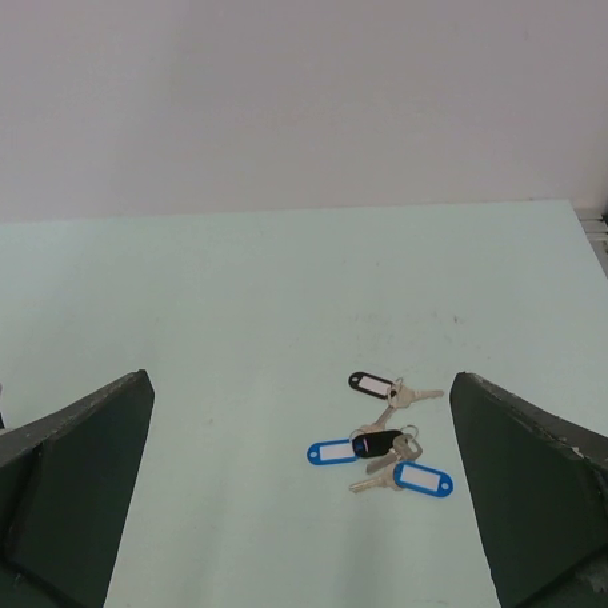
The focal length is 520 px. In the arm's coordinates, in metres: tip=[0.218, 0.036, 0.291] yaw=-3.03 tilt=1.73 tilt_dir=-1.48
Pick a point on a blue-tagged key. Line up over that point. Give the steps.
Blue-tagged key: pixel (412, 476)
Going straight down, the gripper lands: below the picture
Offset right in the picture ≈ 0.054 m
Offset up in the picture ≈ 0.138 m
Picture right, in the arm's axes = (cos(yaw), sin(yaw)) = (cos(-3.03), sin(-3.03)) = (-0.994, -0.111)
Picture up, in the arm's axes = (-sin(yaw), cos(yaw)) = (0.111, -0.994)
Move = offset right * picture right + offset up * picture up = 0.054 * (-0.994, -0.111) + 0.138 * (0.111, -0.994) = (-0.038, -0.143) m
Target = tip + move = (0.218, 0.036) + (-0.038, -0.143) = (0.180, -0.107) m
Distance to move = sqrt((-0.038)^2 + (-0.143)^2) = 0.148 m
Lined up to begin with (within 0.02 m)? 0.148 >= 0.02, so no
